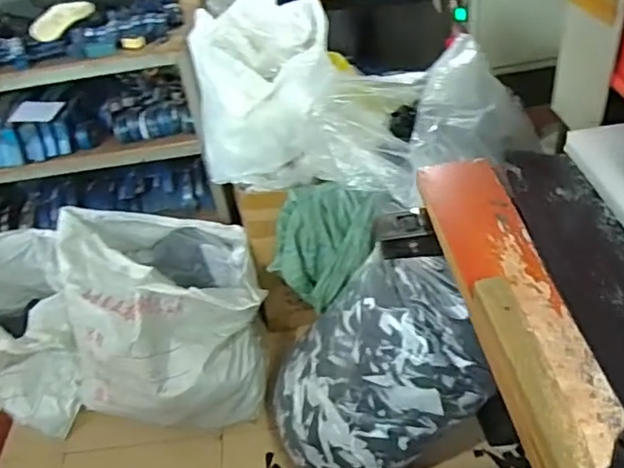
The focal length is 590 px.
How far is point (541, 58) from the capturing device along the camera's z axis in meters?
1.43

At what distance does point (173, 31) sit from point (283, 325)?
1.02 metres

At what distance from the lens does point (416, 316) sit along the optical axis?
4.317 feet

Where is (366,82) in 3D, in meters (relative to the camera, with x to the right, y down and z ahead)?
(0.117, -0.328, 1.262)

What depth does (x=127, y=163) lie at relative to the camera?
183.2cm

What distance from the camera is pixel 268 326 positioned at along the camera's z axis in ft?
6.70

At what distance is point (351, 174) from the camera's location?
3.740 ft

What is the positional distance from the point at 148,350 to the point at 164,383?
10.5cm

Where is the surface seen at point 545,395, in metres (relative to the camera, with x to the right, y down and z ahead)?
(0.225, 0.156, 0.574)

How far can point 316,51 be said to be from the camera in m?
1.53

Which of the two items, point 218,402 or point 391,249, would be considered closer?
point 391,249

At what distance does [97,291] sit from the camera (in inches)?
69.08

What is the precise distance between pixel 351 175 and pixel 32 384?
1.29 m

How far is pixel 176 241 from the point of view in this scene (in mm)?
1901

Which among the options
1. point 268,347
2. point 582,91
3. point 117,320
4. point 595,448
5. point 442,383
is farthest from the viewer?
point 268,347

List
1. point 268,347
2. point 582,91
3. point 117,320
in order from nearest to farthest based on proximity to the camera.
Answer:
point 582,91 < point 117,320 < point 268,347

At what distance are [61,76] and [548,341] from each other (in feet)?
4.85

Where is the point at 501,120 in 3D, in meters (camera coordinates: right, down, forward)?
(0.388, -0.233, 1.204)

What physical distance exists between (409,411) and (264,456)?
533mm

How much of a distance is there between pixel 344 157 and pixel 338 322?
1.797ft

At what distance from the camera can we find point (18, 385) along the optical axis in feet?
5.83

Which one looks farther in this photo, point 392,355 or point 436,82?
point 392,355
